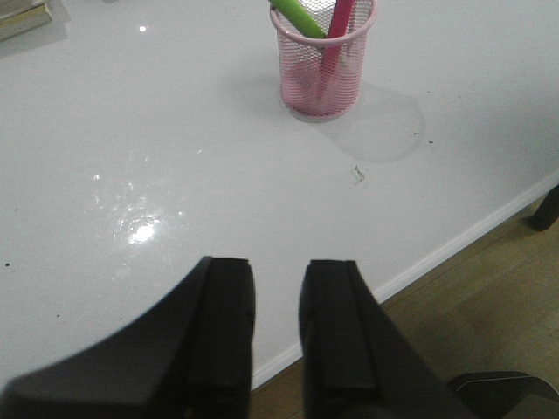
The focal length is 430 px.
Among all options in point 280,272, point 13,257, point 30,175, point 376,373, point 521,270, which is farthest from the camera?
point 521,270

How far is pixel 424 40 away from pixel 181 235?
1.079ft

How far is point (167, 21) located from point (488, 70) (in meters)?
0.36

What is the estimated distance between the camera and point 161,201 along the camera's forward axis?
1.277ft

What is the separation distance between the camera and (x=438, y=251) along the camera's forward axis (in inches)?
13.73

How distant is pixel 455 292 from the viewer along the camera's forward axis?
106.9 centimetres

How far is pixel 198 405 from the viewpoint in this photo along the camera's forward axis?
7.4cm

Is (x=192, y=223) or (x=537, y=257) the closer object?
(x=192, y=223)

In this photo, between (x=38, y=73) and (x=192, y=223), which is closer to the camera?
(x=192, y=223)

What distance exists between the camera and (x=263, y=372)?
0.31 m

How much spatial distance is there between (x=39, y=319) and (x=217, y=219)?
6.27 inches

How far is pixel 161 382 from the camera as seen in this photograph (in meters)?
0.06

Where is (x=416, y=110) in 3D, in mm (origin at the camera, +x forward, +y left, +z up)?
(421, -133, 78)

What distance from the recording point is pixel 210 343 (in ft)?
0.27

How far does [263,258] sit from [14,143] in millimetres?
285

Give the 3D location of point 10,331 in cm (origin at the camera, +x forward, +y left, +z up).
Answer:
(34.0, 21.2, -11.1)

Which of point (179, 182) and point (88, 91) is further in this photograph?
point (88, 91)

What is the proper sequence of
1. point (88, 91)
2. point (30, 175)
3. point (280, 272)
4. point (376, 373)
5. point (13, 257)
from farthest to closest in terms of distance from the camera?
1. point (88, 91)
2. point (30, 175)
3. point (13, 257)
4. point (280, 272)
5. point (376, 373)

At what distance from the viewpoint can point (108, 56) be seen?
489 mm

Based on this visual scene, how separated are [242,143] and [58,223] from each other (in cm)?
18.1

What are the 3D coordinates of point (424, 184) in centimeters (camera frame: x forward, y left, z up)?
(38.0, -12.7, 0.5)

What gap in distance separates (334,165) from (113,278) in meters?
0.21

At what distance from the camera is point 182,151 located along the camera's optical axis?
0.41 meters
